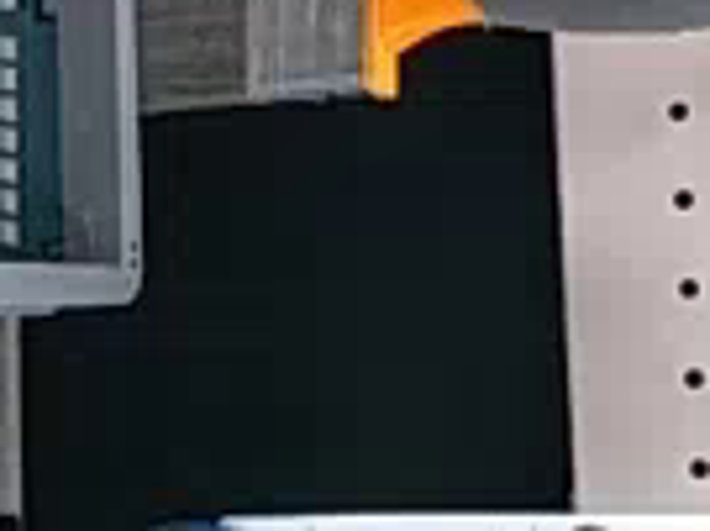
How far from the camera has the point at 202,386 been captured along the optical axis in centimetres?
53.0

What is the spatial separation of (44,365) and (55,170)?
24.1 centimetres

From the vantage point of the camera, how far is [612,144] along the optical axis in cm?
37.0

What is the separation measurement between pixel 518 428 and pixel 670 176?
0.158 meters

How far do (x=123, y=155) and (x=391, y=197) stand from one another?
19.5 cm

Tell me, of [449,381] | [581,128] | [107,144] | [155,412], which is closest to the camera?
[107,144]

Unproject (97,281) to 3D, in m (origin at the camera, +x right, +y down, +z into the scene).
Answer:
(-0.068, 0.004, 0.316)

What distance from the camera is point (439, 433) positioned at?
49.5 centimetres

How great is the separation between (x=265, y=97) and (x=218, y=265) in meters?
0.210

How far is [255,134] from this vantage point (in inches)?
20.68

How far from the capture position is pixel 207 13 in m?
0.334

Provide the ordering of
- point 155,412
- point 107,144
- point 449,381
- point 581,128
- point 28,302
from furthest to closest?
point 155,412
point 449,381
point 581,128
point 107,144
point 28,302

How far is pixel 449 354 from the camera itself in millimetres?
495

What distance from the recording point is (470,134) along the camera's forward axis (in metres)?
0.494

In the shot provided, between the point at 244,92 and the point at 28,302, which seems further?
the point at 244,92

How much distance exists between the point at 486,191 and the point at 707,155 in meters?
0.141

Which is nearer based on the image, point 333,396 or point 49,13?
point 49,13

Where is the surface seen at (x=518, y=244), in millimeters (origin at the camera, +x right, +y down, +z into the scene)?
(71, -9, 486)

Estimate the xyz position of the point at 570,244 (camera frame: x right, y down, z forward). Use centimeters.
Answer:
(7.2, -0.7, 37.3)

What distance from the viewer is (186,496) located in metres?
0.531

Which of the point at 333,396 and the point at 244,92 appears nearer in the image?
the point at 244,92

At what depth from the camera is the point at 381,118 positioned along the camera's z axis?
50.8 centimetres

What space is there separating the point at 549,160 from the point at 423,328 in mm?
91
